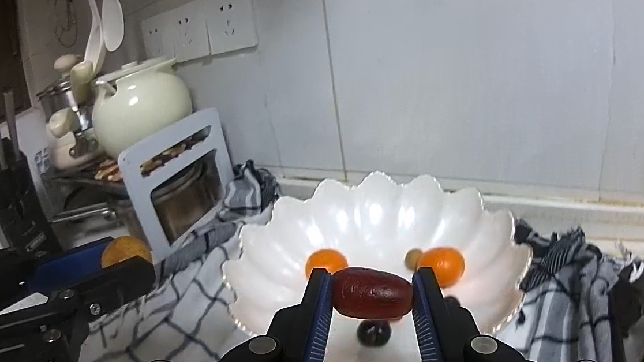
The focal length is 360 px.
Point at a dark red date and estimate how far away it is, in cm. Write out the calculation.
Location: (373, 293)
Opposite edges: (370, 320), (373, 269)
Apparent size = sqrt((373 - 370)^2 + (320 - 269)^2) = 51 px
True size ≈ 1.8 cm
Distance = focal length * true size / apparent size = 360 * 1.8 / 51 = 12.7 cm
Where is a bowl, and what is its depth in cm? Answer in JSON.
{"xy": [367, 212], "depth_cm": 43.2}
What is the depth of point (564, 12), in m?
0.30
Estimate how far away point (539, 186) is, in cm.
40.4
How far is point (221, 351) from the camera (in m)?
0.29
